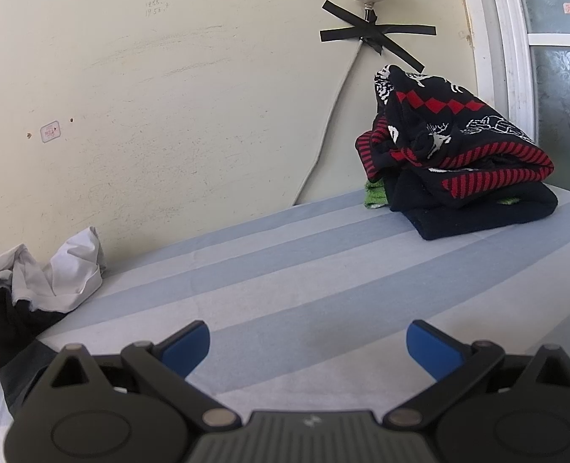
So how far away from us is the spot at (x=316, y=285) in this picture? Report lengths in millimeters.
249 mm
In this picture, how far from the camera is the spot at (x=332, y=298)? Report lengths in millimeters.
228 mm
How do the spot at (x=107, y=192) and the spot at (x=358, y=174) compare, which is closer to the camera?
The spot at (x=107, y=192)
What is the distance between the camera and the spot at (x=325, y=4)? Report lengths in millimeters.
374 mm
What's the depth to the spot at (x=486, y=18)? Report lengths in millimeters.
409 mm
